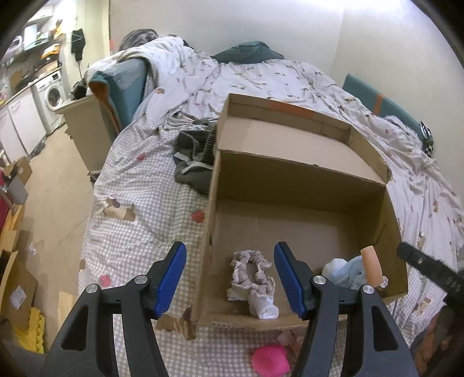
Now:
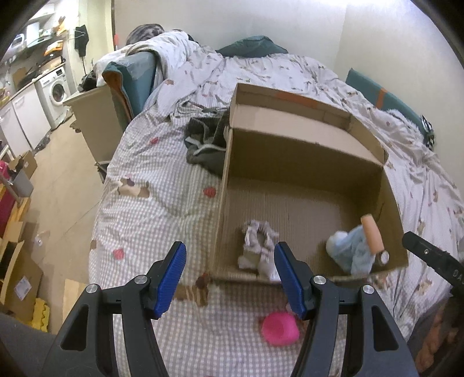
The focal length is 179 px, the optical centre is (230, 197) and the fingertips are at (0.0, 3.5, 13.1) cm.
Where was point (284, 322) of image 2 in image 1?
[274, 359]
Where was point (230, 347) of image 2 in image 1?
out of view
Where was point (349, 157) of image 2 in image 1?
[349, 177]
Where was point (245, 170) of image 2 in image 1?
[235, 192]
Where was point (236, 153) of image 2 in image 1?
[225, 176]
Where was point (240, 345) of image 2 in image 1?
[229, 375]
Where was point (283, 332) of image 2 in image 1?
[273, 367]
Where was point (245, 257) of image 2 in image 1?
[234, 291]
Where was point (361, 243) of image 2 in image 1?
[360, 276]
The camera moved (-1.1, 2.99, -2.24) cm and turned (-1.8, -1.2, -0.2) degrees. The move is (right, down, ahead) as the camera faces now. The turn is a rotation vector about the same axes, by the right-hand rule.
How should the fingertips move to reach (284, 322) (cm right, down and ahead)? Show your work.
Match in image 1: (274, 359)
Lens distortion: too large to triangulate
Depth by eye ~ 16.2 cm
Right of the camera ~ 6.2 cm
Down from the camera ~ 14.3 cm
Offset = (right, down, depth) - fingertips = (6.2, 14.3, 16.2) - (0.0, 3.5, 13.1) = (6.2, 10.8, 3.1) cm
Would closing now pinch that exact spot? no
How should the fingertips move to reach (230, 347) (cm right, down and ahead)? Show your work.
Match in image 1: out of view, so can't triangulate
Depth by eye ~ 15.2 cm
Right of the camera ~ 0.1 cm
Down from the camera ~ 17.2 cm
Offset = (right, down, depth) - fingertips = (0.1, 17.2, 15.2) - (0.0, 3.5, 13.1) = (0.1, 13.7, 2.1) cm
Would closing now pinch that exact spot? no
